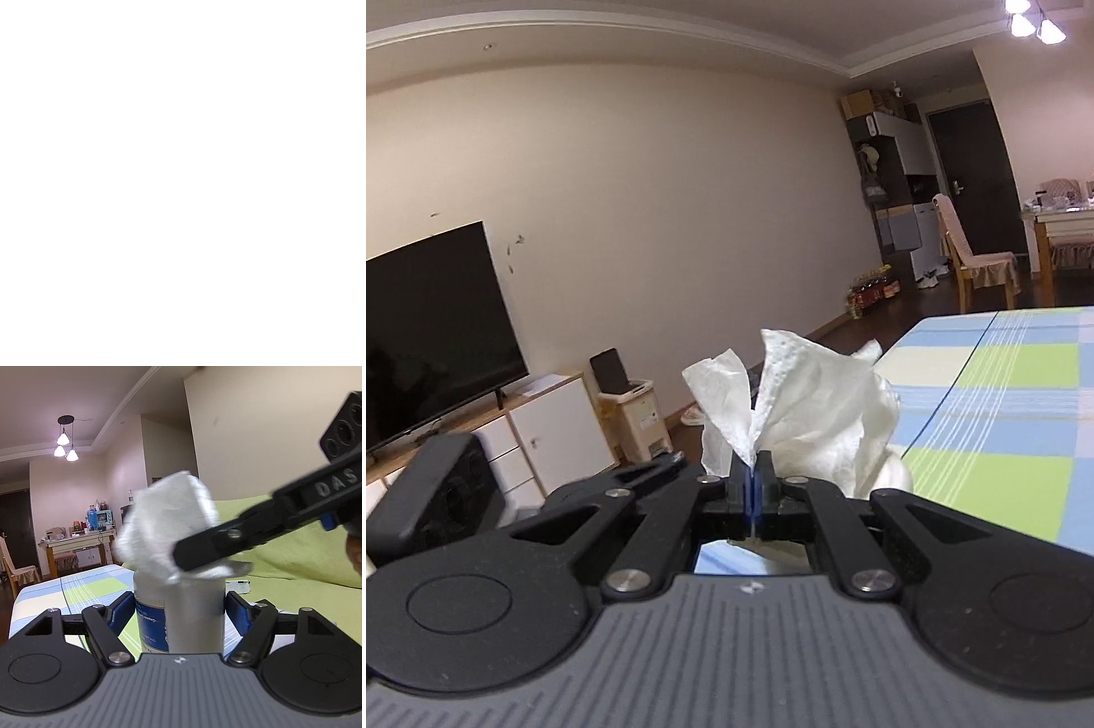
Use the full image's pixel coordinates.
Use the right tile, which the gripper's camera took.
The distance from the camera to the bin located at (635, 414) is 2.15 metres.
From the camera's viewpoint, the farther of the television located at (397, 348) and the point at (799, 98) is the point at (799, 98).
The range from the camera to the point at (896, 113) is 4.34 metres.
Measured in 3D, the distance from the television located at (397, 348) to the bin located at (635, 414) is 1.27 metres.
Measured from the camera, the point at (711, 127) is 2.90 metres away.
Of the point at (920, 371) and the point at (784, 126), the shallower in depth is the point at (920, 371).
